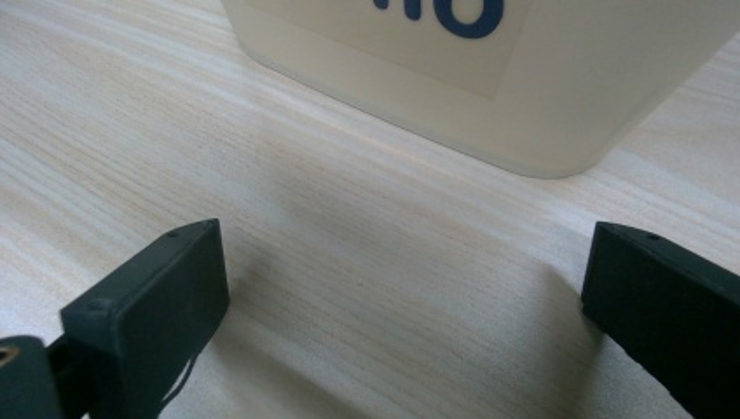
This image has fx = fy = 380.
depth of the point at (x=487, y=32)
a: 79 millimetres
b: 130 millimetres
a
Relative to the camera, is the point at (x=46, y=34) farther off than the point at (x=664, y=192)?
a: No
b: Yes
b
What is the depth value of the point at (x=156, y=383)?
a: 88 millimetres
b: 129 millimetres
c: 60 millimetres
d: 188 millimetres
c
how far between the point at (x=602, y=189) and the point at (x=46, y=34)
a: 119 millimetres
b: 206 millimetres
b
